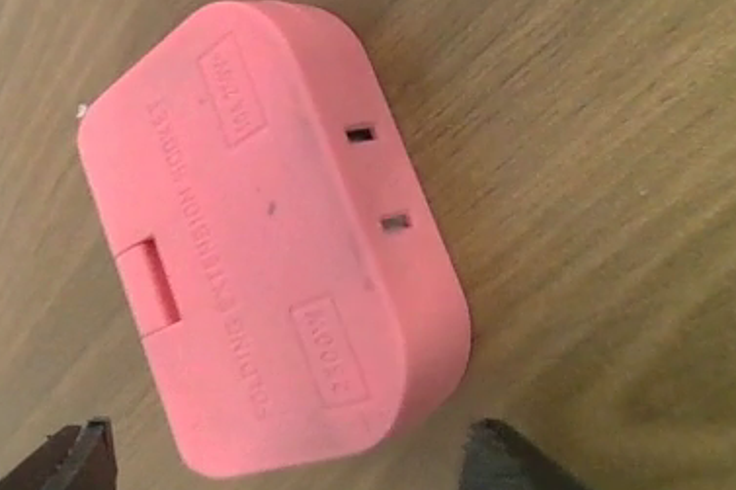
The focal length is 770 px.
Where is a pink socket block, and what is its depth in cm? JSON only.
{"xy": [301, 305], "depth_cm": 10.2}
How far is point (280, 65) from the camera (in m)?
0.101
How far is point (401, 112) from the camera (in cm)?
10.7
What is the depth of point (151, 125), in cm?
11.8
